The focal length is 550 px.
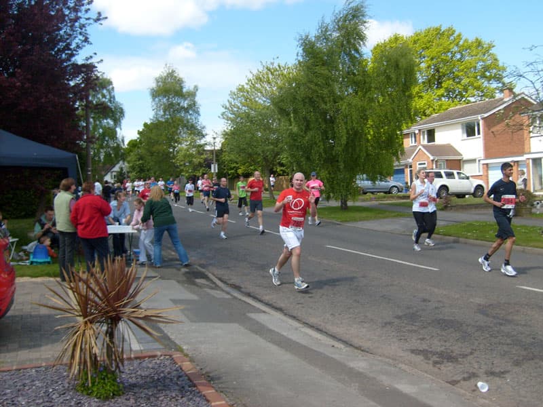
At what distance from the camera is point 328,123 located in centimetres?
2570

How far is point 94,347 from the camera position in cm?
405

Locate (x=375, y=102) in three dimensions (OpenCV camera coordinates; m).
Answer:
(4.72, -4.57, 25.06)

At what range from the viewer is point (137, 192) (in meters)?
47.6

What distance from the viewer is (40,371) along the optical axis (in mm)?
4883

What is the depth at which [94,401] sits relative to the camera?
412 cm

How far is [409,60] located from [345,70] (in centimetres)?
292

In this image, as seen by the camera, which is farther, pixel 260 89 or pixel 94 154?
pixel 94 154

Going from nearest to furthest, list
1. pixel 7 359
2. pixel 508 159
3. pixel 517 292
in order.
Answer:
pixel 7 359 < pixel 517 292 < pixel 508 159

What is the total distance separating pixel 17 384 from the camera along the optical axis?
4.54 meters

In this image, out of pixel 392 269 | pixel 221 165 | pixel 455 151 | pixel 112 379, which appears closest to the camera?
pixel 112 379

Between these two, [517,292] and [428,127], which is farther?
[428,127]

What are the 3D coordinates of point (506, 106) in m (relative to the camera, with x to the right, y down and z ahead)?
(7.23, -2.98, 17.06)

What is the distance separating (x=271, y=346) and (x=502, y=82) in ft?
41.0

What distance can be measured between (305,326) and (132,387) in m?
3.16

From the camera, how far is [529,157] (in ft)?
123

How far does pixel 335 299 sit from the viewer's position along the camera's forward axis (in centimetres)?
863

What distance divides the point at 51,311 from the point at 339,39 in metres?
21.0

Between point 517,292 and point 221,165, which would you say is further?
point 221,165

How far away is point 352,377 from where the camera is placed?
5141mm

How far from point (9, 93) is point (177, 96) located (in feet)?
206

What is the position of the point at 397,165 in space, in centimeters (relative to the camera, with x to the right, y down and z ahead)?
(1178, -353, 5178)

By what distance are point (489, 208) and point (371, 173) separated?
247 inches
